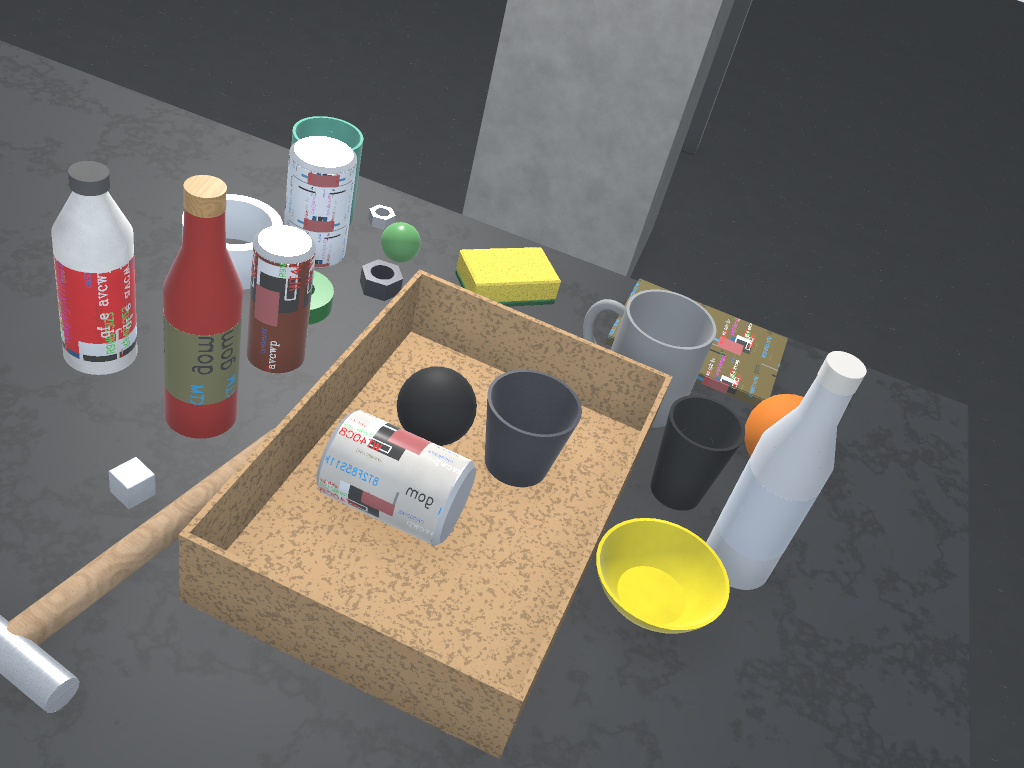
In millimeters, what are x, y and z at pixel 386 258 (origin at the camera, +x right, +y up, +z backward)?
(-135, 135, -1129)

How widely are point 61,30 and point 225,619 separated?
2413mm

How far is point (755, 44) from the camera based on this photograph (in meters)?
3.629

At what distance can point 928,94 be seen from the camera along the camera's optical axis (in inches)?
142.65

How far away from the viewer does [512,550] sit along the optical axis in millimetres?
864

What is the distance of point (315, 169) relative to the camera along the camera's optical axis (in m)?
1.009

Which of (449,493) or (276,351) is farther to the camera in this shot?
(276,351)

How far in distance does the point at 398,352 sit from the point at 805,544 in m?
0.419

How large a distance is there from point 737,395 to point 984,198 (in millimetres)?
2411

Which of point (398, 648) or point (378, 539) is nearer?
point (398, 648)

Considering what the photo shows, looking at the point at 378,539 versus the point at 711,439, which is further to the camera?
the point at 711,439

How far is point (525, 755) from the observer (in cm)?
73.4

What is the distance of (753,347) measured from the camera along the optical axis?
113.0 cm

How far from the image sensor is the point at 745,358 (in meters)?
1.112

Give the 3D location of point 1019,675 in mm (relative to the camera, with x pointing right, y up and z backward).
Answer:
(858, -493, -1771)

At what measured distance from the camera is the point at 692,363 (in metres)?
0.969

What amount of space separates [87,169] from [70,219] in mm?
42
